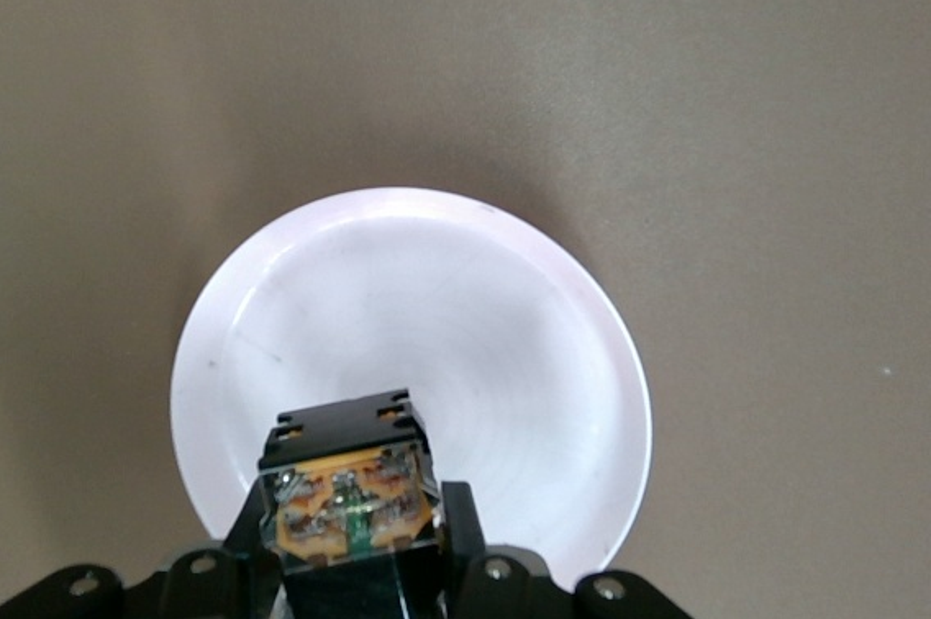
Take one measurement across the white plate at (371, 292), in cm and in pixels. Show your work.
Actual size ~ 17.7 cm
Edge pixels: (180, 343), (648, 410)
Size in pixels = sqrt((648 - 180)**2 + (410 - 343)**2) = 473 px
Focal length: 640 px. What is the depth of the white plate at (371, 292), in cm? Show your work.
Distance from the camera = focal length * actual size / size in pixels = 640 * 17.7 / 473 = 23.9 cm
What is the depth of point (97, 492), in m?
0.282
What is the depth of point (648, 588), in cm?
11.0
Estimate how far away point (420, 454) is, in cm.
13.4
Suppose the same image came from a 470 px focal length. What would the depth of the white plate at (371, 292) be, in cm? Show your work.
Distance from the camera = focal length * actual size / size in pixels = 470 * 17.7 / 473 = 17.6 cm
